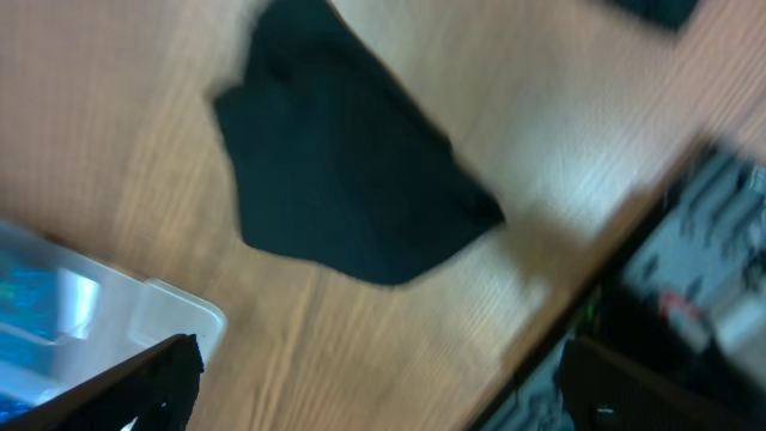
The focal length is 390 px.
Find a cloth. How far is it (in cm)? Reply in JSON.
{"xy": [363, 204], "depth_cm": 30.2}
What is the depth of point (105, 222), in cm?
31.9
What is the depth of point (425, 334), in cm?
34.4
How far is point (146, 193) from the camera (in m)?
0.309
